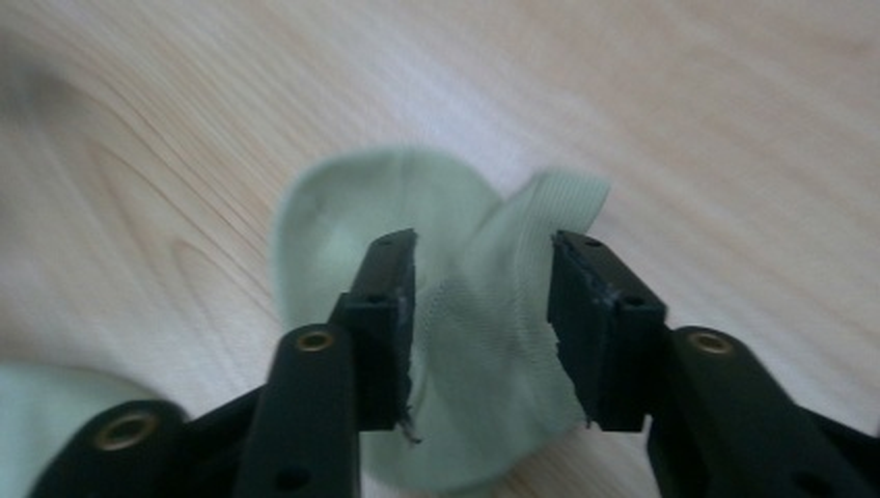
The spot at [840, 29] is 0.0 centimetres above the table.
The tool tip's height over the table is 2.3 centimetres.
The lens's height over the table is 13.2 centimetres.
